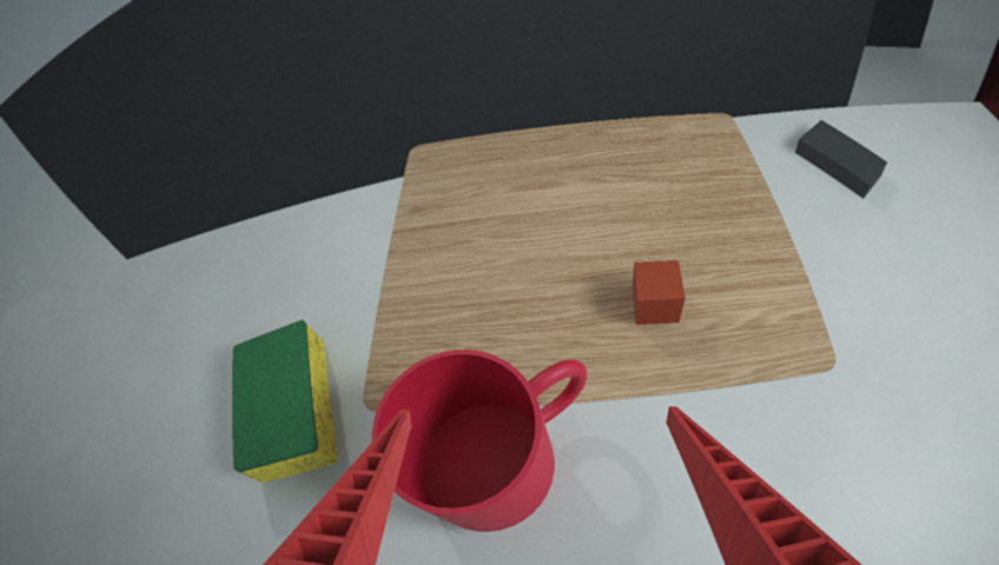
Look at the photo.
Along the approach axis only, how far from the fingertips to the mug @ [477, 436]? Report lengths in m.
To be level with the mug @ [477, 436], the gripper must still advance 0.151 m.
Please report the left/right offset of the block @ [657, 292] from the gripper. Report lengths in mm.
The sideways correction needed to align the end effector with the block @ [657, 292] is 93 mm to the right.
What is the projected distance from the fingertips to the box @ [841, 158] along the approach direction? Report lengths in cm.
In the pointing direction, the distance still to close between the jaws and the box @ [841, 158] is 27.6 cm.
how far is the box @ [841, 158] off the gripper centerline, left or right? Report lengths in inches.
Measured sideways from the fingers, the position of the box @ [841, 158] is 12.4 in to the right.
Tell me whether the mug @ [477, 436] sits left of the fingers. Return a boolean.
True
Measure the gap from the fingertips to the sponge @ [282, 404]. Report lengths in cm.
The gap from the gripper tips to the sponge @ [282, 404] is around 25.0 cm.
